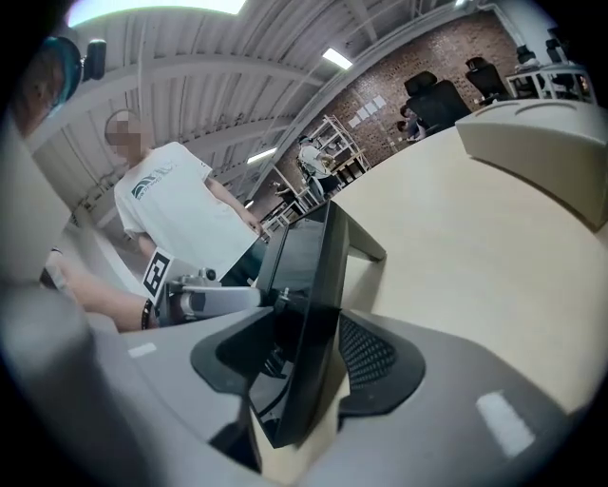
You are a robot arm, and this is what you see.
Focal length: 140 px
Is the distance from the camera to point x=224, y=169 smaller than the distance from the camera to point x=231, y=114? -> no
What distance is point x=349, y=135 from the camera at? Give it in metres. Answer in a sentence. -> Its depth is about 3.46 m.
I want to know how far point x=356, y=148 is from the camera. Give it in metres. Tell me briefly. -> Looks like 3.60 m.
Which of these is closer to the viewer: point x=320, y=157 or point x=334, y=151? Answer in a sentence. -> The closer one is point x=320, y=157.
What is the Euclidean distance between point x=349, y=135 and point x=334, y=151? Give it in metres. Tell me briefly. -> Looks like 0.64 m.
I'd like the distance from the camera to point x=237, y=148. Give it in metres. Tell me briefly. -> Around 3.41 m.
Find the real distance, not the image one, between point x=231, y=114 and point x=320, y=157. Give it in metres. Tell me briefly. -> About 2.02 m apart.
